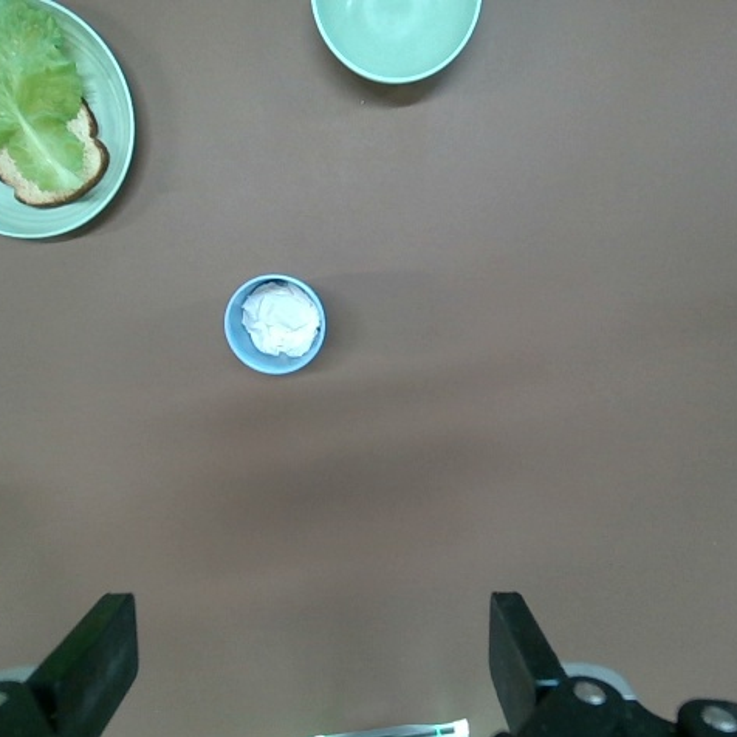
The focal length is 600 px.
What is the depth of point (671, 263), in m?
0.567
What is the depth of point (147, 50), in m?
0.523
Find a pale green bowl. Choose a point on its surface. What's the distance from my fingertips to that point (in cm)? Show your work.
Where the fingertips would meet: at (315, 605), depth: about 16.4 cm
Pale green bowl: at (387, 39), depth: about 50.9 cm
Forward = object depth - fingertip depth = 50.9 - 16.4 = 34.5 cm
Right of the fingertips: about 4.0 cm
Down from the fingertips: about -35.2 cm
Distance = sqrt(forward^2 + right^2 + down^2) = sqrt(34.5^2 + 4.0^2 + (-35.2)^2) = 49.4 cm
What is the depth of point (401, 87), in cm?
53.2
